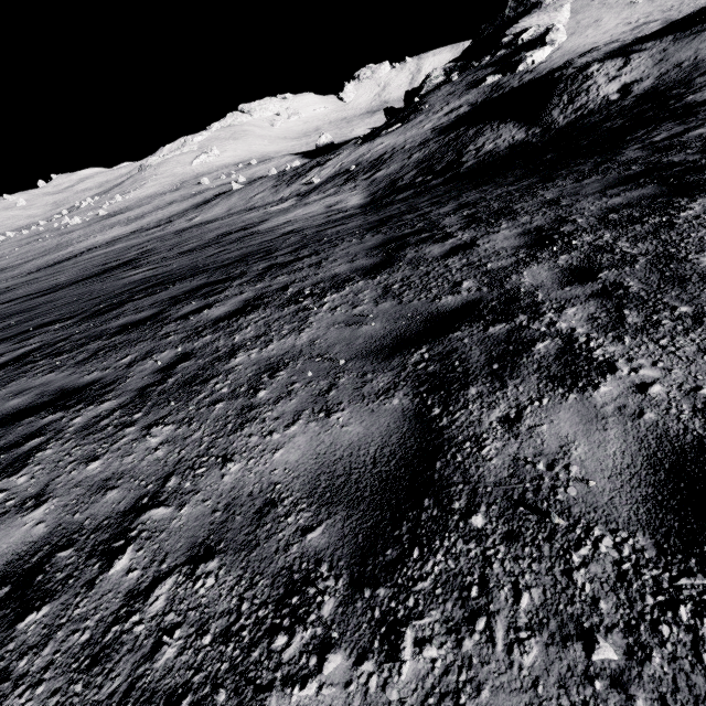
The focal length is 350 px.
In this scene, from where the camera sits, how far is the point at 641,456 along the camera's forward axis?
4.97 feet

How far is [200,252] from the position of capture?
1528cm

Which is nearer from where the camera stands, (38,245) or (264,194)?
(264,194)

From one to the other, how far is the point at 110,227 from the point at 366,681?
233ft

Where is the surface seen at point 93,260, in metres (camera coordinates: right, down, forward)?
(-21.20, -7.52, 28.81)

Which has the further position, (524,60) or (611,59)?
(524,60)

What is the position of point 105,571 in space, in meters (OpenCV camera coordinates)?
(-1.19, 1.05, 1.69)

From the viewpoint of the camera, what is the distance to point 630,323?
234 centimetres

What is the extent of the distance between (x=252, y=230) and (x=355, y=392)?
18.8m

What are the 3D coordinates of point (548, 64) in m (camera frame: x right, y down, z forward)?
(19.74, -29.09, 35.59)

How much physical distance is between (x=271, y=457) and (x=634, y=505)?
68.3 inches

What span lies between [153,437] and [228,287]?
178 inches

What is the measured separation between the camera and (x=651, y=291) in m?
2.63

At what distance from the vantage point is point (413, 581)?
4.33 feet

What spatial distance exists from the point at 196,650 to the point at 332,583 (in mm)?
539

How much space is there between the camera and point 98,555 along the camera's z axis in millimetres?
1787

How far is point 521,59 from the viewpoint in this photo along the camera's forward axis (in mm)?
38719

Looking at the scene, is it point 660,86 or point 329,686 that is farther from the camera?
point 660,86

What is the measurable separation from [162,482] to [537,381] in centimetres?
233

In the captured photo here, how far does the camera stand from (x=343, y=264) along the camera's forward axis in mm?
5992

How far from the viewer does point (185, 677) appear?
4.06 ft

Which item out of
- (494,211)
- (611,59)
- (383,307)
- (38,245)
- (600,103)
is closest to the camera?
(383,307)

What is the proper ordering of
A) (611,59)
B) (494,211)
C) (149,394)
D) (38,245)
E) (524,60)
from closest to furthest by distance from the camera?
(149,394) < (494,211) < (611,59) < (524,60) < (38,245)
